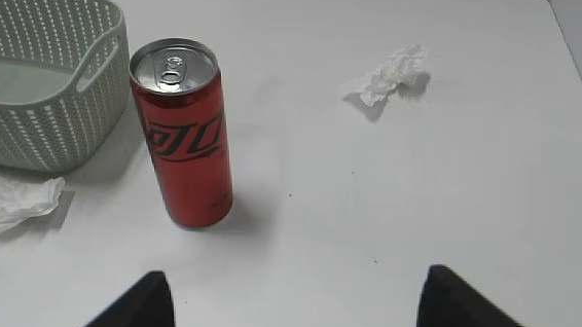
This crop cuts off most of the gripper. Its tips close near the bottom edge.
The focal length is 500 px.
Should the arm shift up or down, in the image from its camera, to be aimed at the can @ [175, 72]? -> Up.
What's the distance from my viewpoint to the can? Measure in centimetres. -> 29.9 centimeters.
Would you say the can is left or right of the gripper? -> Left.
